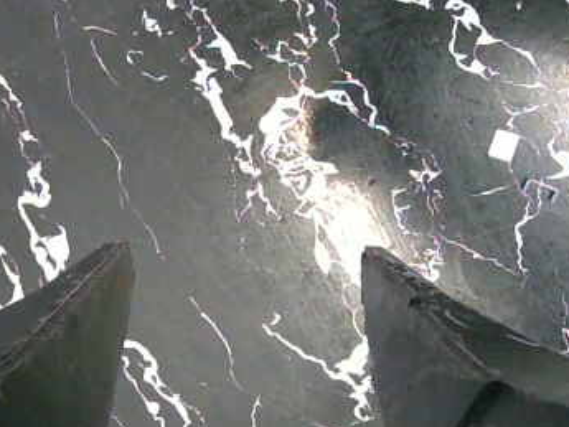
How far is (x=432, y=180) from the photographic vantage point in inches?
11.39

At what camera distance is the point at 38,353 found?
0.284 ft

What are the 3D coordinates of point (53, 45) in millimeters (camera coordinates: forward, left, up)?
(307, 114, 83)

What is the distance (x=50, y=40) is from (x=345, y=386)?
0.223m

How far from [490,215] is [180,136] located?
147mm

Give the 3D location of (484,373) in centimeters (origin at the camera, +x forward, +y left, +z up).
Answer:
(7.9, -2.4, -1.9)

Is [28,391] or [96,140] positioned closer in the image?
[28,391]

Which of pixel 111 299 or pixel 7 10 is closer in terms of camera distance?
pixel 111 299

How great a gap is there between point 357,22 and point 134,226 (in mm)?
147

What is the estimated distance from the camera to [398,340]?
0.382 feet

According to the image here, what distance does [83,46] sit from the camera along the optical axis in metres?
0.304

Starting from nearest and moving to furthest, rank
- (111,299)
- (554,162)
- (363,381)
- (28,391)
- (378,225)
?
1. (28,391)
2. (111,299)
3. (554,162)
4. (378,225)
5. (363,381)

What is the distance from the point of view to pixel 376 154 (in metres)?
0.291

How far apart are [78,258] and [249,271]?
0.302 feet

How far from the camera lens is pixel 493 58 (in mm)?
272

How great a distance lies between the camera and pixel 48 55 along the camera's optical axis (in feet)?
1.012

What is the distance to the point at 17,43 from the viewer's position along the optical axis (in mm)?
310

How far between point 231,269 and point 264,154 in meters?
0.060

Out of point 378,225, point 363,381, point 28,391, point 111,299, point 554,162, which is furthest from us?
point 363,381

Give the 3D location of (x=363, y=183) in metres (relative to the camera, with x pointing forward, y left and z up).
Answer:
(0.295, -0.036, 0.014)

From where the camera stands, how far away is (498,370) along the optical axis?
0.080 metres
